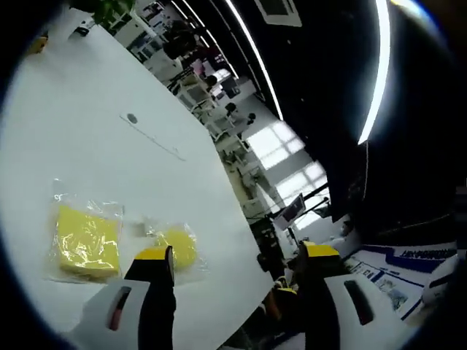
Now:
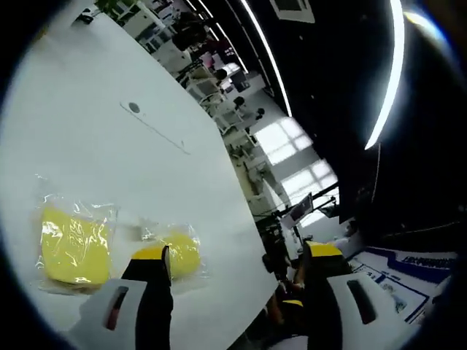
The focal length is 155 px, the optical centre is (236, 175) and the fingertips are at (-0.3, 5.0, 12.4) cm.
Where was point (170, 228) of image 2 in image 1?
[169, 225]
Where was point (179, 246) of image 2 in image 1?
[178, 242]
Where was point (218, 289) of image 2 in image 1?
[215, 284]
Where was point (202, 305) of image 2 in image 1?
[201, 297]
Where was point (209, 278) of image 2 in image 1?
[206, 271]
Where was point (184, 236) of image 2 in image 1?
[181, 233]
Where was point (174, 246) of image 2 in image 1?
[174, 239]
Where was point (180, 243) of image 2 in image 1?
[179, 239]
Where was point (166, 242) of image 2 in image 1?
[167, 239]
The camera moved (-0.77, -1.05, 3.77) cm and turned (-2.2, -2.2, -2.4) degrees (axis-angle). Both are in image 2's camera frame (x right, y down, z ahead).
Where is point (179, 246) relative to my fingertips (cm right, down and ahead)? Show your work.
Same point in image 1: (178, 242)
Lens distortion: too large to triangulate
Estimated depth ≈ 22.4 cm
Right of the camera ≈ -9.3 cm
Down from the camera ≈ 11.8 cm
Offset = (right, down, depth) - fingertips = (-9.3, 11.8, 22.4) - (-0.3, 5.0, 12.4) = (-9.0, 6.8, 10.0) cm
Between the fingers? no
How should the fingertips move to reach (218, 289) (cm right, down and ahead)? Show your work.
Same point in image 1: (215, 284)
Lens distortion: too large to triangulate
Estimated depth ≈ 28.0 cm
Right of the camera ≈ -4.0 cm
Down from the camera ≈ 26.1 cm
Offset = (right, down, depth) - fingertips = (-4.0, 26.1, 28.0) - (-0.3, 5.0, 12.4) = (-3.7, 21.1, 15.6) cm
Between the fingers? no
